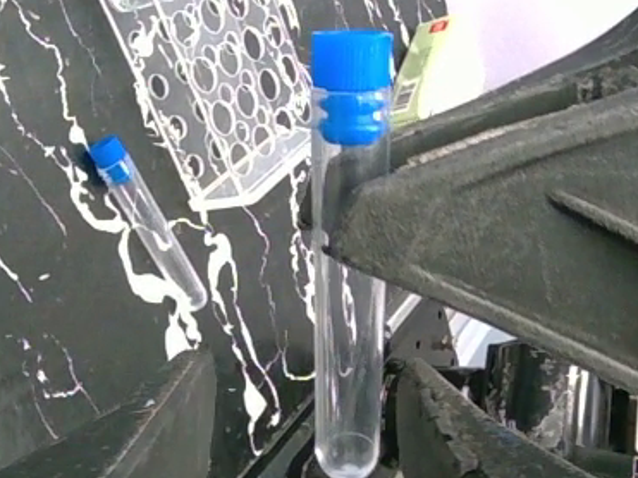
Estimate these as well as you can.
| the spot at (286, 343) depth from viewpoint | 15.4 inches |
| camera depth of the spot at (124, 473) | 3.3 inches |
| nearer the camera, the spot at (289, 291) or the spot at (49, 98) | The spot at (49, 98) |
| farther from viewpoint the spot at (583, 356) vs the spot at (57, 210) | The spot at (57, 210) |
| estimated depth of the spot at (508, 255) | 4.8 inches |
